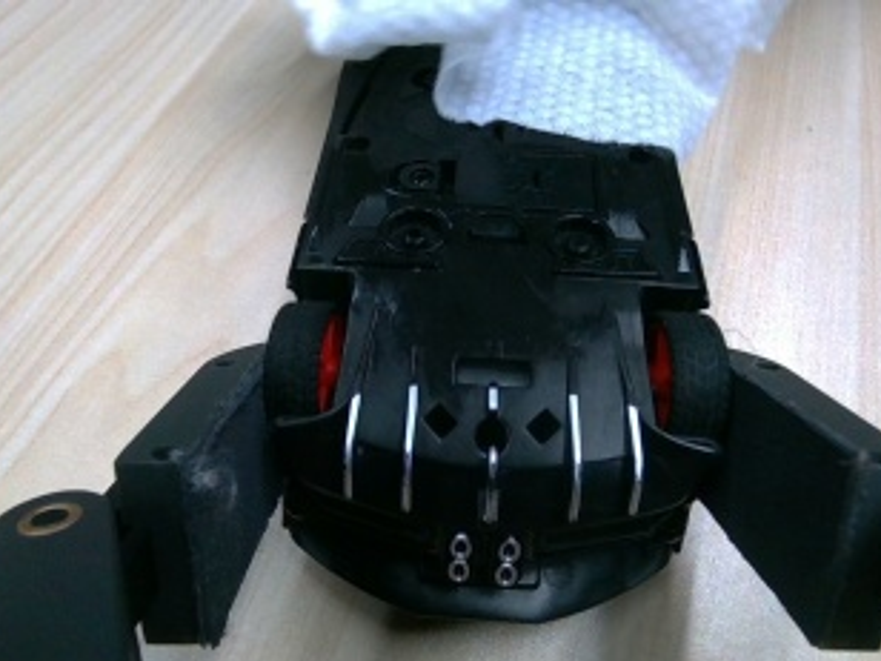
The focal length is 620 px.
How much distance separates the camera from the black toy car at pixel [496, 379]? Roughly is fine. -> 3 inches
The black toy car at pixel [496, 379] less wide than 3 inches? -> yes
